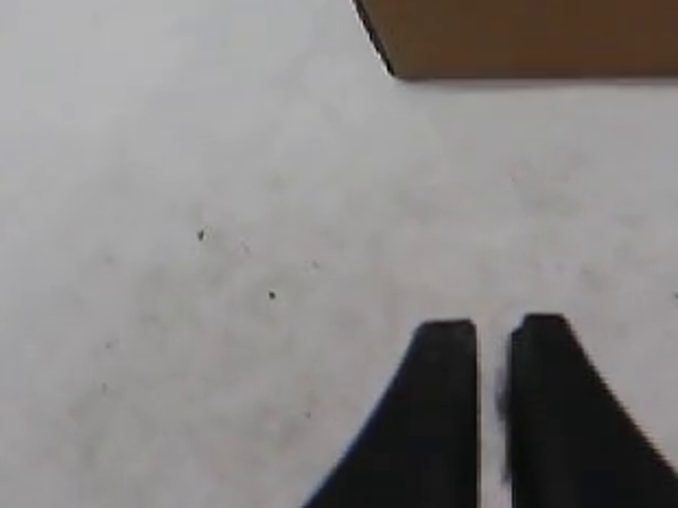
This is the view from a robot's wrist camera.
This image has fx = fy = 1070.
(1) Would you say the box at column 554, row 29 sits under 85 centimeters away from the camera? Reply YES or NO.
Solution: YES
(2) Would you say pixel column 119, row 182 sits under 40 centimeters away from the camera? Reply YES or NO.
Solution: NO
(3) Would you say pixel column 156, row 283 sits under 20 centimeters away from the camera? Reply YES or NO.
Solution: NO
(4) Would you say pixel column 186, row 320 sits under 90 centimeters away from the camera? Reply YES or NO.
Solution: YES
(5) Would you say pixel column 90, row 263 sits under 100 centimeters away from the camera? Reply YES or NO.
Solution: YES
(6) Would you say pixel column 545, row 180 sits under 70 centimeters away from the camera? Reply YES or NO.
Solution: YES
